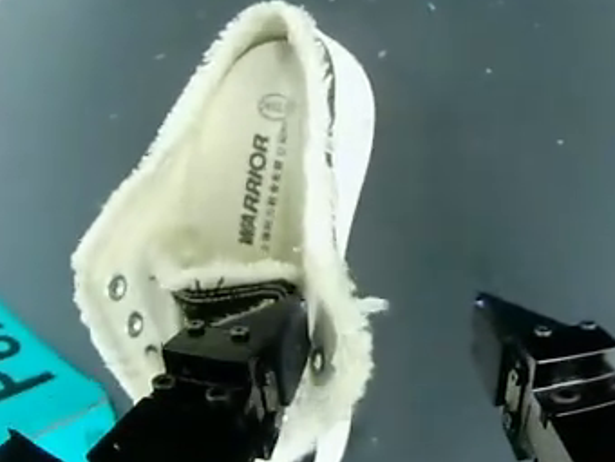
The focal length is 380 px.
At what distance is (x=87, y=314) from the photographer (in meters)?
0.12

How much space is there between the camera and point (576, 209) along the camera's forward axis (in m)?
0.14

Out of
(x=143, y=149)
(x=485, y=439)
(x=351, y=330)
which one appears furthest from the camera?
(x=143, y=149)

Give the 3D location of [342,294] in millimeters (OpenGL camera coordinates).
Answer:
(9, -18, -107)

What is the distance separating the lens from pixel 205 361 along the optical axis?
0.272 feet

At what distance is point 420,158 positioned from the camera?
16.8cm

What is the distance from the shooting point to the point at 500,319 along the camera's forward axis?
0.306 ft

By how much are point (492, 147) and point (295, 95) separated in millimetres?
91

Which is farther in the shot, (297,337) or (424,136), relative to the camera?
(424,136)

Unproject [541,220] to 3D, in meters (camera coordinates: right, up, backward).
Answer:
(0.106, 0.002, -0.151)

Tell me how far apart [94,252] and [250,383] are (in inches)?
3.13

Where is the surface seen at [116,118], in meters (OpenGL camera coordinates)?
(-0.138, 0.070, -0.238)

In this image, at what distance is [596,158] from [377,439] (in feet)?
0.62

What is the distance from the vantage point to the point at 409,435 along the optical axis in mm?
189

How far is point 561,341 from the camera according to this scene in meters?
0.07

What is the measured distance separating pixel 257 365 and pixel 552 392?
6.6 centimetres

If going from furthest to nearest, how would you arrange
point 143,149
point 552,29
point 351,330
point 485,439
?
point 143,149
point 485,439
point 552,29
point 351,330

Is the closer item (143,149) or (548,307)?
(548,307)

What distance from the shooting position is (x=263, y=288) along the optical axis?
135 mm

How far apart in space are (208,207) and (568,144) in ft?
0.53

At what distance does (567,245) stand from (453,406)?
4.01 inches

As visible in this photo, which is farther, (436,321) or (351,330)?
(436,321)

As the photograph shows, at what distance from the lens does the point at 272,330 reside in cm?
9.7
